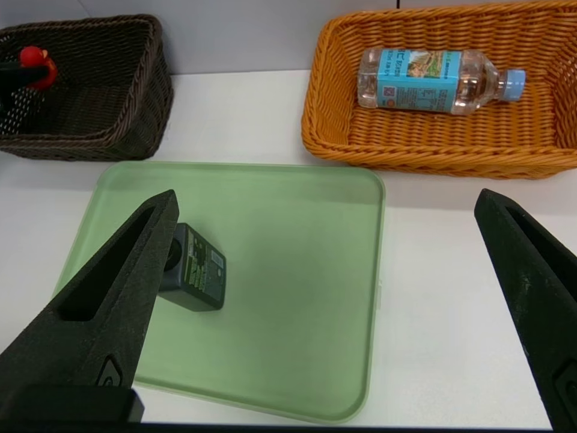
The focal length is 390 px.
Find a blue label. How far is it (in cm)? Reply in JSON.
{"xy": [418, 76], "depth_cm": 41.8}
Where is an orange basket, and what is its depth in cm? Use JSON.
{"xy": [573, 125], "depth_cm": 39.7}
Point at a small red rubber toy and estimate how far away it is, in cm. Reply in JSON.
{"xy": [33, 58], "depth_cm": 48.6}
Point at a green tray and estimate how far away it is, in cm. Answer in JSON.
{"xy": [271, 355], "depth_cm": 39.5}
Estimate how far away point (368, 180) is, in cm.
45.2
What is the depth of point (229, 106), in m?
0.553
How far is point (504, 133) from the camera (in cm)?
43.2
